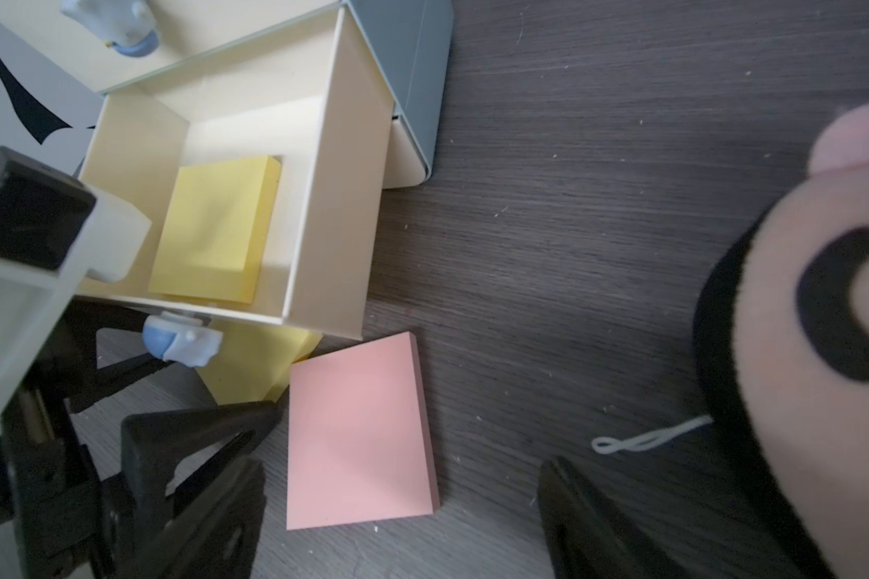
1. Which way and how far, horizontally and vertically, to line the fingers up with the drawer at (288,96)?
Slide 71 mm to the left and 82 mm up.
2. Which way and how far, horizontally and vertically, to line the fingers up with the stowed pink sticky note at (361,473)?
Slide 23 mm to the left and 66 mm down.
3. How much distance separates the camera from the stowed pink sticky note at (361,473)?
I'd estimate 167 mm.
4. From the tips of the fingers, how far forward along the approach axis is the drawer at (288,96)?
Around 161 mm to go.
